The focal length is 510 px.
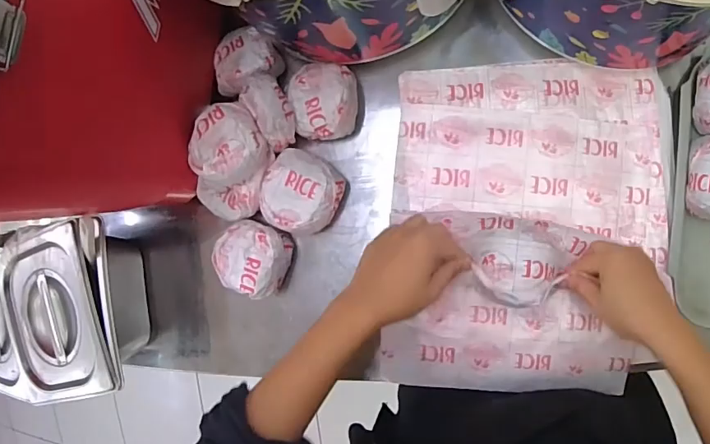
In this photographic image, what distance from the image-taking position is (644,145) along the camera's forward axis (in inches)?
16.59

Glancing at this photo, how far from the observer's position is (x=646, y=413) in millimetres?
431

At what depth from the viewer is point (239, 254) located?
48.5cm

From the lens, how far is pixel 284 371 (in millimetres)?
377

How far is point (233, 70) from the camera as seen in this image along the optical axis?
48.9cm

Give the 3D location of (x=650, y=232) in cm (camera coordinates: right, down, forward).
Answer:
(27.7, 0.9, 41.9)

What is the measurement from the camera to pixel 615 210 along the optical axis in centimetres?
43.1

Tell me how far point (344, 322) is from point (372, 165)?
0.178m

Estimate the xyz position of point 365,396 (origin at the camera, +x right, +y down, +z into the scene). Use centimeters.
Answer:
(0.6, 22.2, 62.7)

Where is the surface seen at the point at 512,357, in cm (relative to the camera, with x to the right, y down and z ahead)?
(14.6, 13.0, 45.3)

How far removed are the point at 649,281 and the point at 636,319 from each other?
35 mm

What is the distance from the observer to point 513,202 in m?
0.454

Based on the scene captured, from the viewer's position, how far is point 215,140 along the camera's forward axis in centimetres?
45.6

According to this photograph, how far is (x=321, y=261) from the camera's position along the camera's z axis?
513mm
